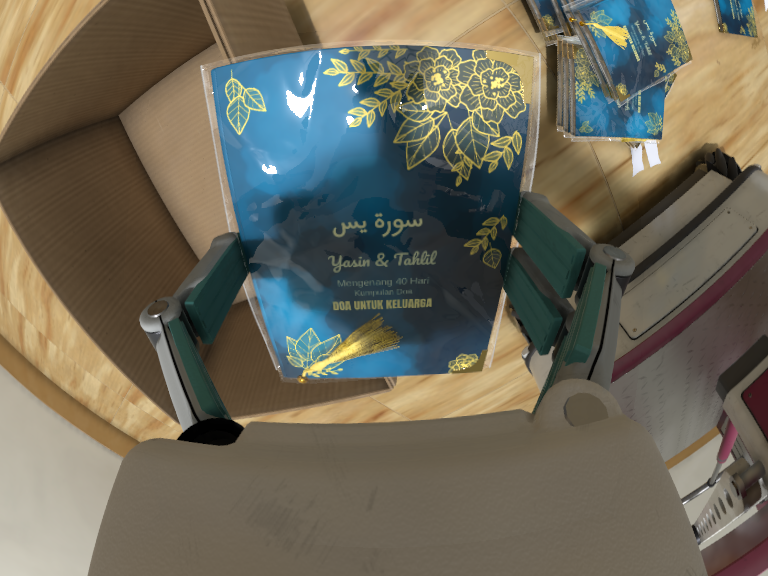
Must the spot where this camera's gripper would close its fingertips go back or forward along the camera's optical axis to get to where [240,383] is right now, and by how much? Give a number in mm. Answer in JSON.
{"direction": "forward", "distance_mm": 227}

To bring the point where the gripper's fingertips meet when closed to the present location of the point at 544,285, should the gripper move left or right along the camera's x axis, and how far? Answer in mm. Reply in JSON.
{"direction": "right", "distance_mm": 61}

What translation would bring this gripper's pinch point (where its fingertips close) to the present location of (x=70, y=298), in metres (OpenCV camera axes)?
(-0.314, 0.026, 0.098)

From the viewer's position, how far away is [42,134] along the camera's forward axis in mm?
179

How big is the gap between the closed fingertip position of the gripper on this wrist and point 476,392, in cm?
65.4

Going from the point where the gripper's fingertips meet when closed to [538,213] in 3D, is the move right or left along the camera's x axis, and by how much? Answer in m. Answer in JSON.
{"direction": "right", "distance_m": 0.056}

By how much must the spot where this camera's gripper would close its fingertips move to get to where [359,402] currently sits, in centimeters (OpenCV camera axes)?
(-5.1, 26.8, 56.7)

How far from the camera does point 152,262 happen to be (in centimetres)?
36.4

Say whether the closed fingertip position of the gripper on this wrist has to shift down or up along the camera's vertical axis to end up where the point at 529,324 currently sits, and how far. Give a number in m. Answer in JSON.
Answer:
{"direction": "down", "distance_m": 0.030}

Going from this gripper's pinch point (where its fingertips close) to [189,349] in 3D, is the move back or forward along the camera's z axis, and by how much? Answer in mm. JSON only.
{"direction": "back", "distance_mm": 57}

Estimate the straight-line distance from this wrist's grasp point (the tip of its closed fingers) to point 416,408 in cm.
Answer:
66.3

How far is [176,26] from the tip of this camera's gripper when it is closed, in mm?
288

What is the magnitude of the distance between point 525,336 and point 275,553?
505 millimetres

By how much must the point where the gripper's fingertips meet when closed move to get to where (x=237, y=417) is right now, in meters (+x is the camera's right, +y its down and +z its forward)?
(-0.155, 0.156, 0.185)

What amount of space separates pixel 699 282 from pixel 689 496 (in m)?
0.713

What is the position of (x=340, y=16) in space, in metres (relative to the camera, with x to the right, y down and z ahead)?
(-0.050, -0.314, 0.290)

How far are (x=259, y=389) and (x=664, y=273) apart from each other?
1.697 ft

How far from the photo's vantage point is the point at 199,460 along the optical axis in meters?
0.034

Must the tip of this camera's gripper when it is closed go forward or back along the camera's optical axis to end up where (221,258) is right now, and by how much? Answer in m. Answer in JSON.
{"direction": "back", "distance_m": 0.020}

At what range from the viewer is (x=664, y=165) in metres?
0.391
